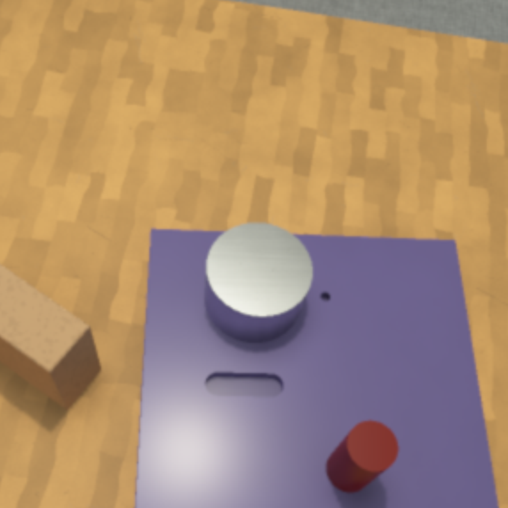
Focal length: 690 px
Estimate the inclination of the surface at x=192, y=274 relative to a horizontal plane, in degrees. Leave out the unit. 0
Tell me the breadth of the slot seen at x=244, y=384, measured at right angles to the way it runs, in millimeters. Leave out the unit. 12
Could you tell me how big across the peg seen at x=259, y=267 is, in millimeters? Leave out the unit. 51
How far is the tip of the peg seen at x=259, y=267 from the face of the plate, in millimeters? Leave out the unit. 32
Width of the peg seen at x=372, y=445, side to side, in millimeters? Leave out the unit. 21
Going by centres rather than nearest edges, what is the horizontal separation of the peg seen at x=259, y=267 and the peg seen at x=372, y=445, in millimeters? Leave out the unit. 99
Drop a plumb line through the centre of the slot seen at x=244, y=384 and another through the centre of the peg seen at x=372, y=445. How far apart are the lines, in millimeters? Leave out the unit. 64
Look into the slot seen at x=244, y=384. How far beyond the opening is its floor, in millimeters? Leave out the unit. 6
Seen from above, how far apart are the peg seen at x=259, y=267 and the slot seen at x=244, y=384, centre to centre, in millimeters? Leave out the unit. 48
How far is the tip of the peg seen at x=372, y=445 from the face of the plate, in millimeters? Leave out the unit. 45
